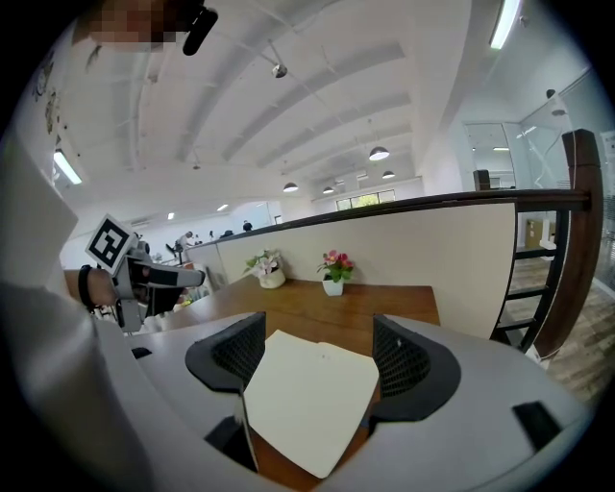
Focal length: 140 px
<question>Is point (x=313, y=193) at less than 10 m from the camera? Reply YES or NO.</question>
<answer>YES</answer>
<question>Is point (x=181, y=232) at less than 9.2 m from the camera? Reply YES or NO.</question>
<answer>YES</answer>
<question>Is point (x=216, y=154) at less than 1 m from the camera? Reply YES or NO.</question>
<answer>NO</answer>
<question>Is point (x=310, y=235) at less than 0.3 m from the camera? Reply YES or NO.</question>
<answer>NO</answer>
